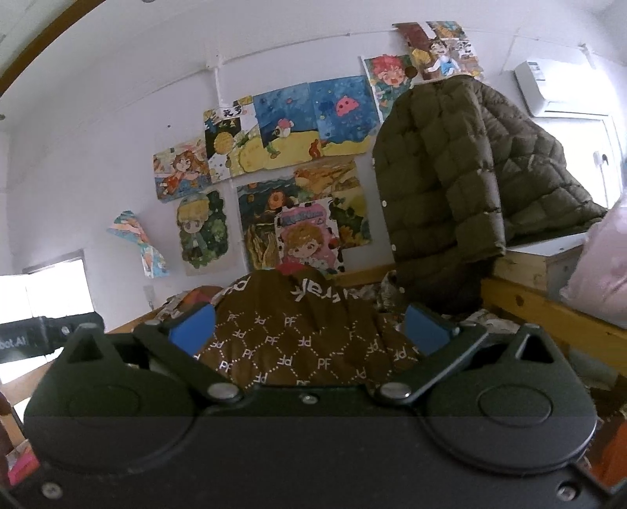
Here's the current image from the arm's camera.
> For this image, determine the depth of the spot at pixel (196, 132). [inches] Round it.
46
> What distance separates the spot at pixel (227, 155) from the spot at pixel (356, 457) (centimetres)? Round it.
127
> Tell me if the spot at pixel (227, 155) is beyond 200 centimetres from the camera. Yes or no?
No
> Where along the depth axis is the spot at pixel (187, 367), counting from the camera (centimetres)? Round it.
7
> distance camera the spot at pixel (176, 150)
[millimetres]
1179
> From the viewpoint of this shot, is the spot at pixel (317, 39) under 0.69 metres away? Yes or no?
No
